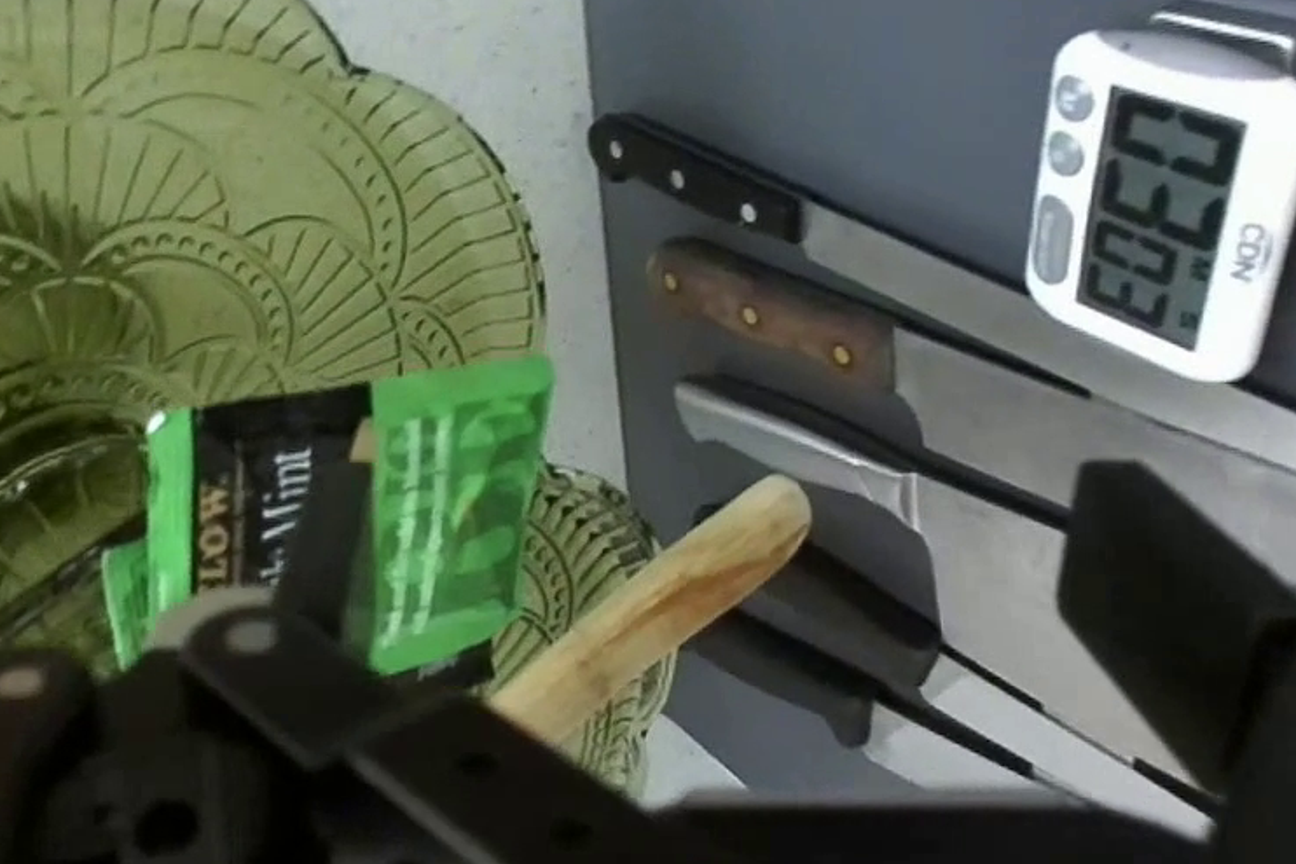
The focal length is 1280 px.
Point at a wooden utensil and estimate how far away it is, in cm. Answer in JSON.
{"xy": [708, 571], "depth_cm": 29.6}
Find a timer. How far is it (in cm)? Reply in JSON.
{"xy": [1181, 117], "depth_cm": 29.6}
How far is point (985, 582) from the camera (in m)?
0.44
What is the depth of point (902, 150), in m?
0.40
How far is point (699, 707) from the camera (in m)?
0.66
